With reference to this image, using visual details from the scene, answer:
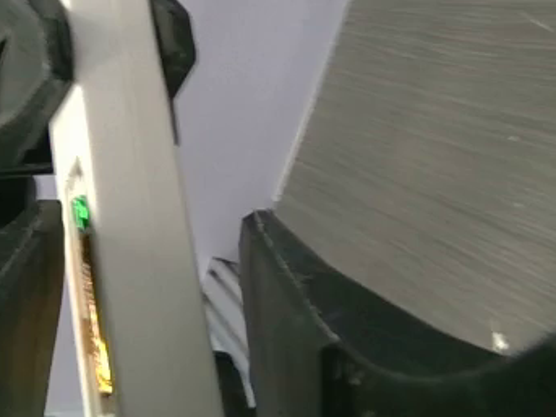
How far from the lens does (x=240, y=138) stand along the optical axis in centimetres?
78.0

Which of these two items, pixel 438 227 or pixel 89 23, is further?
pixel 438 227

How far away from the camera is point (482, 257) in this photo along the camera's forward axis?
18.54 inches

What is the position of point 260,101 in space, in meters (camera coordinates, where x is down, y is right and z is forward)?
(-0.119, -0.022, 0.775)

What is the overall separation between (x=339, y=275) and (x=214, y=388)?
0.034 m

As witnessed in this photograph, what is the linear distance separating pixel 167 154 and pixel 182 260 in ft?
0.070

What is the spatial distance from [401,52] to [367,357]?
1.807 feet

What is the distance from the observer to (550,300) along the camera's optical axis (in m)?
0.421

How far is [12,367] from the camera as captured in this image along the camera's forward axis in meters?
0.100

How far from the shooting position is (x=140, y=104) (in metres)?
0.138

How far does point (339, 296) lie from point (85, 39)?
0.251 feet

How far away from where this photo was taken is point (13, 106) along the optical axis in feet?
0.534

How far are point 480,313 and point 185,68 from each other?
357 mm

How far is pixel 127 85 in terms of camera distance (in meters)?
0.138

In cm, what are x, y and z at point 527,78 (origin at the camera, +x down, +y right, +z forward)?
(-8.4, 15.7, 47.3)

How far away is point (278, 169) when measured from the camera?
80.8cm

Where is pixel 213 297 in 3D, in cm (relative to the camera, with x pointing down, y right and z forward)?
(9.8, -7.5, 78.7)

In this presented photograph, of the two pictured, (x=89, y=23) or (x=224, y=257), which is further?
(x=224, y=257)

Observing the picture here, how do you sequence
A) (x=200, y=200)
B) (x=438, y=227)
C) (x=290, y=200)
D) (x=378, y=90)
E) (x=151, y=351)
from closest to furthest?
1. (x=151, y=351)
2. (x=438, y=227)
3. (x=378, y=90)
4. (x=290, y=200)
5. (x=200, y=200)

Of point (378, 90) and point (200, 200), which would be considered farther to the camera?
point (200, 200)

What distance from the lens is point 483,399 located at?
0.048 m

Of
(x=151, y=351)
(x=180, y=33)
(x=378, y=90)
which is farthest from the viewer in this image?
(x=378, y=90)
